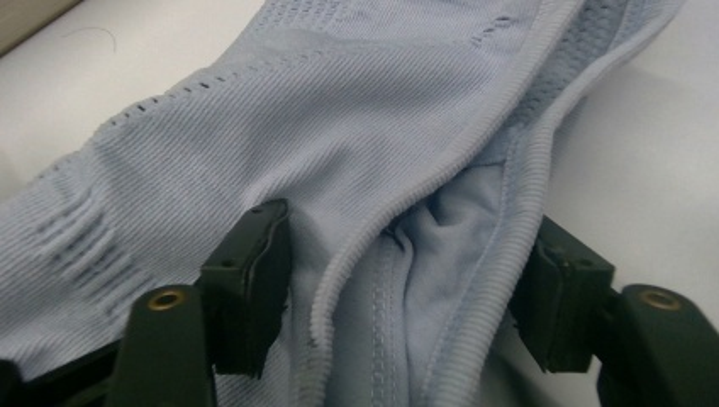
What distance separates the surface at 346,34 from the camera? Tell me briefly.
Roughly 11.2 centimetres.
Tell me the distance from the camera to the surface at 61,387. Tell me briefly.
6.1 centimetres or so.
What's the depth to the surface at 241,384? Answer in a sentence.
It's roughly 8.1 centimetres from the lens.
